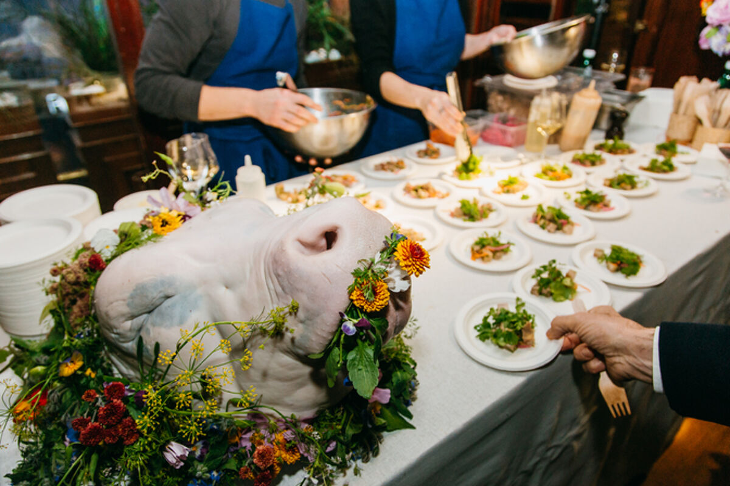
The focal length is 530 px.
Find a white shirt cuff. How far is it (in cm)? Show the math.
Pixel: (656, 365)
Edges: (656, 326), (657, 393)
Size in the image = √((657 - 656)² + (393 - 326)²) = 67 px
Physical size ≈ 8.6 cm
Depth = focal length × physical size / size in the image = 530 × 8.6 / 67 = 68.0 cm
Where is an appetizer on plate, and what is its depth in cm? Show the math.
Pixel: (508, 327)
Edges: (474, 325), (534, 328)
Size in the image = √((534 - 474)² + (328 - 325)²) = 60 px
Physical size ≈ 8.2 cm
Depth = focal length × physical size / size in the image = 530 × 8.2 / 60 = 72.4 cm
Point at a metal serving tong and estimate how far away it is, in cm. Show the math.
Pixel: (457, 102)
Edges: (451, 71), (465, 161)
Size in the image = √((465 - 451)² + (161 - 71)²) = 91 px
Physical size ≈ 21.2 cm
Depth = focal length × physical size / size in the image = 530 × 21.2 / 91 = 123.5 cm
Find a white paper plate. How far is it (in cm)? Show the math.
Pixel: (494, 350)
Edges: (454, 321), (559, 350)
Size in the image = √((559 - 454)² + (350 - 321)²) = 109 px
Physical size ≈ 15.0 cm
Depth = focal length × physical size / size in the image = 530 × 15.0 / 109 = 72.9 cm
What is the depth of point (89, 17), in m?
1.51
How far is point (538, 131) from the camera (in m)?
1.31
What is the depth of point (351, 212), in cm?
52.3
